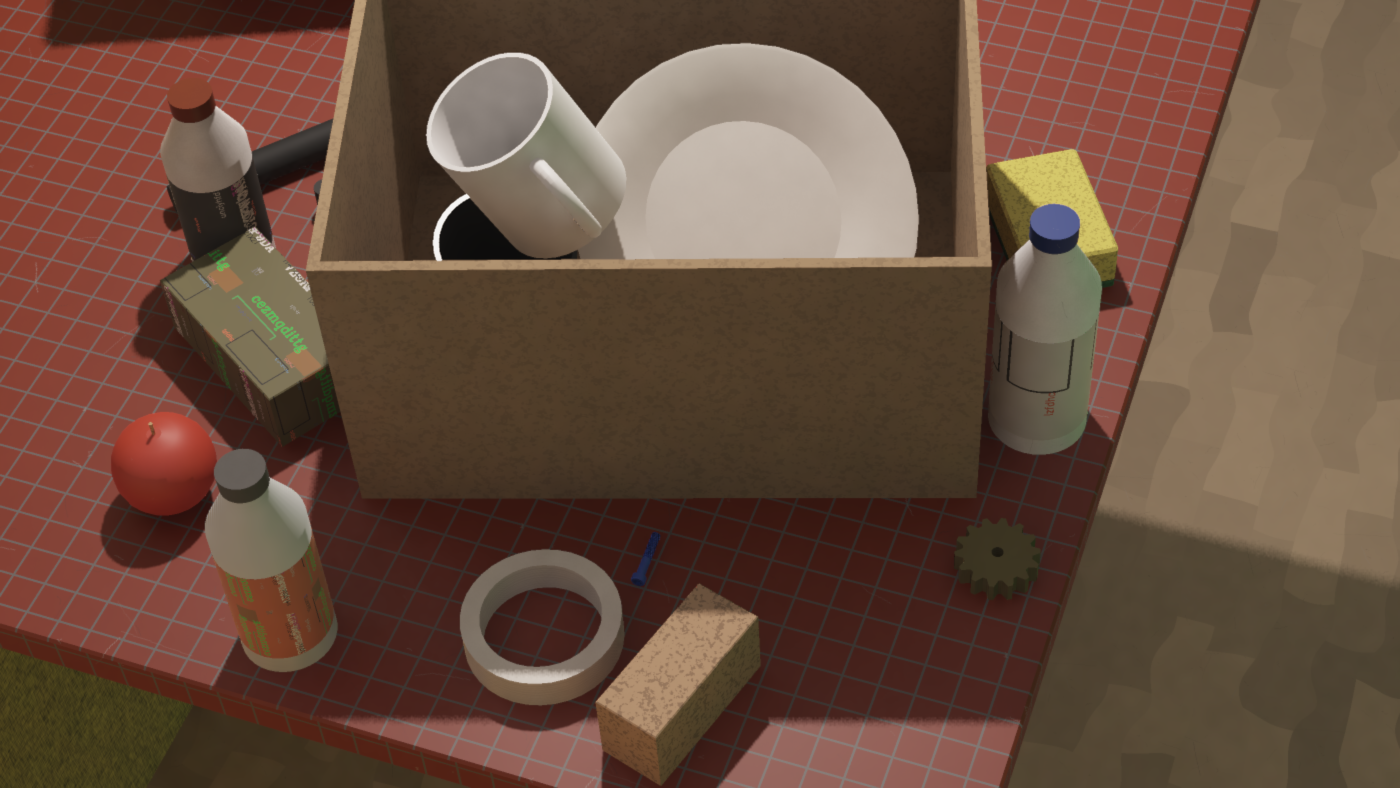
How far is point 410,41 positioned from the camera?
5.590 feet

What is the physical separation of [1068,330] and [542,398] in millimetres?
327

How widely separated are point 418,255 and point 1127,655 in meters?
1.135

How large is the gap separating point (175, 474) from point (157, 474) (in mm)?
11

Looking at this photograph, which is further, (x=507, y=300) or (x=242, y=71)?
(x=242, y=71)

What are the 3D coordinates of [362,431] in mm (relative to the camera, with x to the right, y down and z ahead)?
(-213, 24, 1567)

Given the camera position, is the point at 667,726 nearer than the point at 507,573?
Yes

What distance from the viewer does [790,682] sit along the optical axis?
1.515 metres

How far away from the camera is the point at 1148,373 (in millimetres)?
2852

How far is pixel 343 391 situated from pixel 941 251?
17.64 inches

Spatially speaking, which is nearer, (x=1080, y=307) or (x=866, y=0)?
(x=1080, y=307)

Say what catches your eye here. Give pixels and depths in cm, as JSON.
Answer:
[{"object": "gear", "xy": [997, 559], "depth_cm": 154.9}, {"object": "box", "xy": [256, 332], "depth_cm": 165.1}]

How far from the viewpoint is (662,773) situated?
1.464 metres

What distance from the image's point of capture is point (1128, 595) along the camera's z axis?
8.714ft

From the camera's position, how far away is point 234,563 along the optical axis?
145.1 cm

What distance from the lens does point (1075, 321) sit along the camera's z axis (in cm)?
152.2

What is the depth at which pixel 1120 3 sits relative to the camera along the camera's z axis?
189.5 cm

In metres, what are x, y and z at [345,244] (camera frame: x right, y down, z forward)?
(-0.219, -0.092, 1.532)
